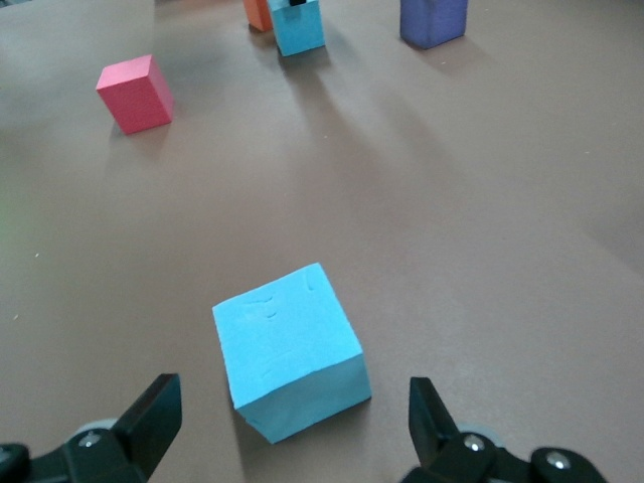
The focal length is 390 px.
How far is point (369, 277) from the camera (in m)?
0.27
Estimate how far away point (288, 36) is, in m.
0.50
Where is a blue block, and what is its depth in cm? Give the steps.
Position in the image: (298, 30)
Edge pixels: (274, 28), (320, 19)
Size in pixels = sqrt((320 - 274)^2 + (28 - 19)^2) = 47 px
Real size: about 6.0 cm
Distance = focal length * real size / size in pixels = 390 * 6.0 / 47 = 49.8 cm
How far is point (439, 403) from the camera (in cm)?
12.6
